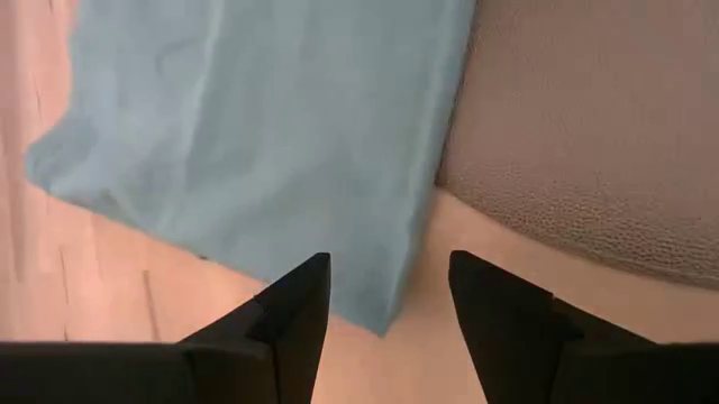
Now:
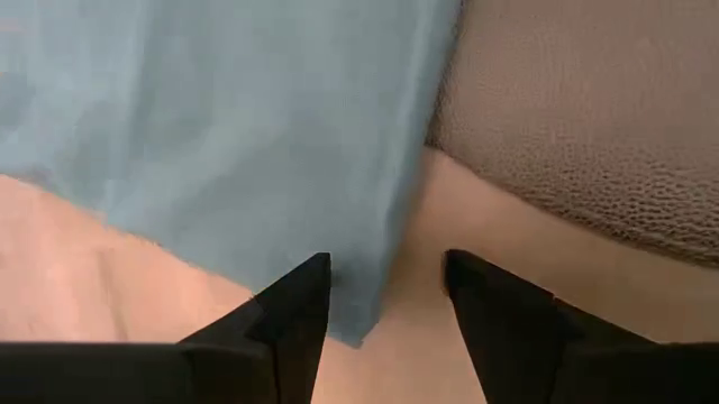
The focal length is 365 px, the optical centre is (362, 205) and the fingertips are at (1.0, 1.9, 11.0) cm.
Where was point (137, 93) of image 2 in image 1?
[197, 134]
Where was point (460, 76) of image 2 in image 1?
[460, 130]
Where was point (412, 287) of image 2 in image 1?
[426, 296]
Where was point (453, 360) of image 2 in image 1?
[458, 361]
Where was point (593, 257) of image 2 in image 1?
[583, 277]
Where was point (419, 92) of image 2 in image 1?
[433, 131]
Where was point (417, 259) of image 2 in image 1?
[429, 272]
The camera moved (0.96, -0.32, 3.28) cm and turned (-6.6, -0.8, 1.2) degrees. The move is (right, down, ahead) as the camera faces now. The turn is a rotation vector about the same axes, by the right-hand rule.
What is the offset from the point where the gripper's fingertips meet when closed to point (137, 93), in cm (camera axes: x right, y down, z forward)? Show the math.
In image 1: (197, 134)
Lens distortion: small
Without the rotation = (197, 134) rotated by (6.6, 0.8, -1.2) degrees = (196, 93)
Parallax in x = 196 - 137 = 59 px
Pixels from centre = 196 - 362 = -166 px
Depth = (focal length * move right - pixels from centre * move ahead) / parallax = (365 * 0.96 - (-166) * 3.28) / 59 = (350.4 - (-544.48)) / 59 = 894.88 / 59 = 15.2 cm
Right of the camera = (x - centre x) * depth / focal length = (137 - 362) * 15.2 / 365 = -9.4 cm
Down from the camera = (y - centre y) * depth / focal length = (93 - 205) * 15.2 / 365 = -4.7 cm
From the fingertips = (right, down, depth) - fingertips = (-9.4, -4.7, 15.2) - (1.0, 1.9, 11.0) = (-10.4, -6.6, 4.2) cm
If I closed now, would that point be between the fingertips? no
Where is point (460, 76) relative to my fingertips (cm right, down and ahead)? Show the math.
In image 1: (460, 130)
Lens distortion: small
Without the rotation = (460, 130) rotated by (6.6, 0.8, -1.2) degrees = (467, 82)
Parallax in x = 467 - 460 = 7 px, too small to triangulate
Estimated depth ≈ 9.9 cm
Right of the camera = (x - centre x) * depth / focal length = (460 - 362) * 9.9 / 365 = 2.7 cm
Down from the camera = (y - centre y) * depth / focal length = (76 - 205) * 9.9 / 365 = -3.5 cm
From the fingertips = (right, down, depth) - fingertips = (2.7, -3.5, 9.9) - (1.0, 1.9, 11.0) = (1.7, -5.4, -1.1) cm
If I closed now, would that point be between the fingertips? no
